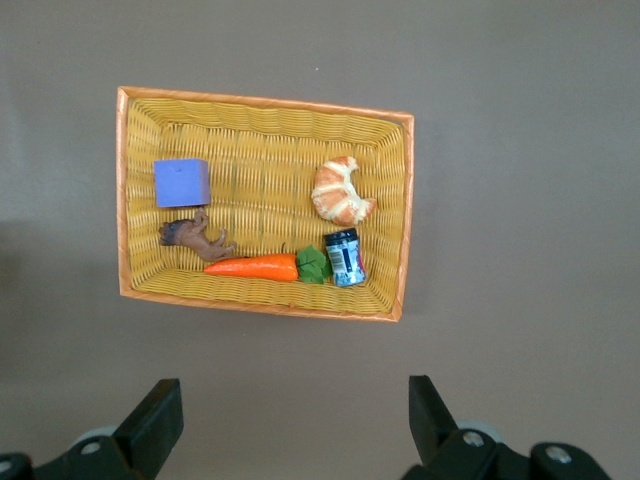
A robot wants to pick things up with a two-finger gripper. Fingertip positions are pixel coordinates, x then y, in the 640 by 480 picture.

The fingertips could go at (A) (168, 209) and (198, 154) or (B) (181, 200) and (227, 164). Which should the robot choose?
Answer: A

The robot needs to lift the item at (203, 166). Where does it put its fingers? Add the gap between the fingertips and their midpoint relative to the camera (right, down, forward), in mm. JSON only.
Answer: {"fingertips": [[170, 210], [199, 154]], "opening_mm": 90, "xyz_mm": [-195, -83, 548]}

